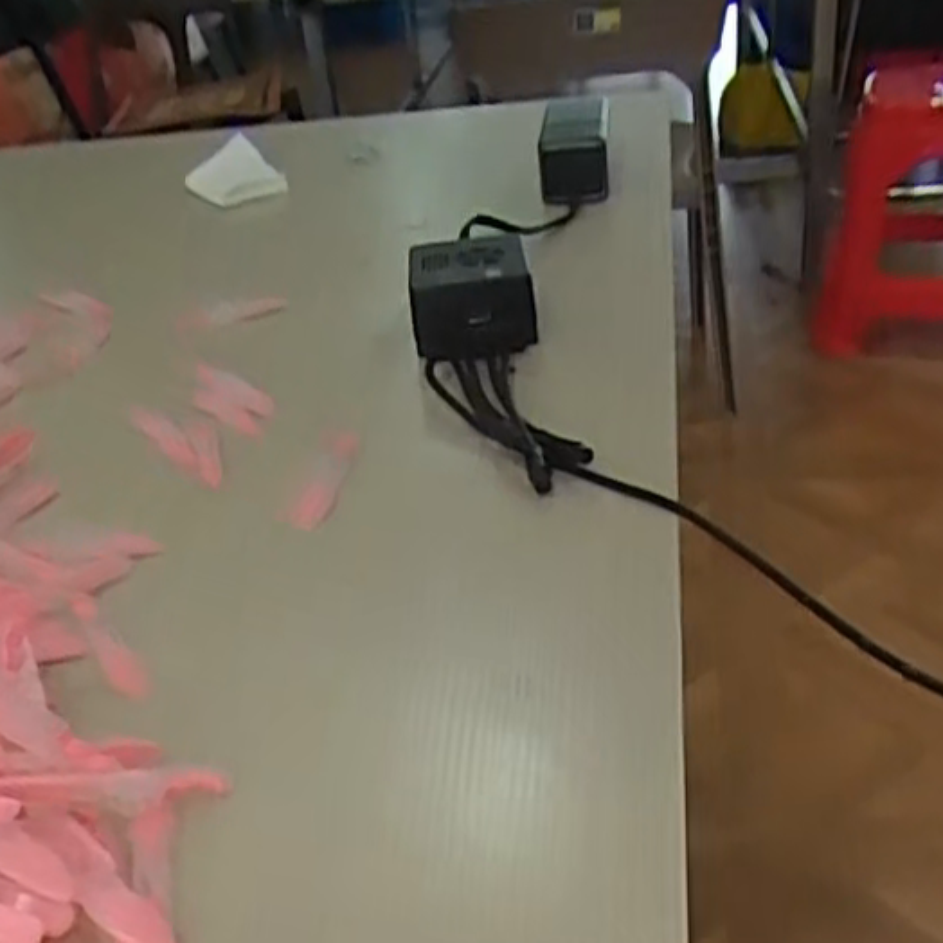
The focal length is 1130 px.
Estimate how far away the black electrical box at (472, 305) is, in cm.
73.4
